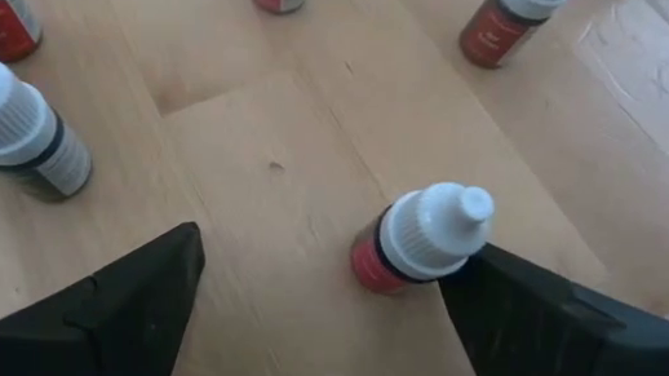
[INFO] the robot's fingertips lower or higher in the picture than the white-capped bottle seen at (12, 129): lower
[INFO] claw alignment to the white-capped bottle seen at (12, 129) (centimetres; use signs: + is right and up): -6.1, 3.5
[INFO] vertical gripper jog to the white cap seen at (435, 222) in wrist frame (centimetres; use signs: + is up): 2.2
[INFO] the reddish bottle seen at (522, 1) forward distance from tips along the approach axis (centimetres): 2.5
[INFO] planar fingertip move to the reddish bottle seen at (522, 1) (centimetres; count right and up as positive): 5.4, 5.8
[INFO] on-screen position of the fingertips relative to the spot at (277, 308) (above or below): above
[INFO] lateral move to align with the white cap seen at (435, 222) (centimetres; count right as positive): 1.6
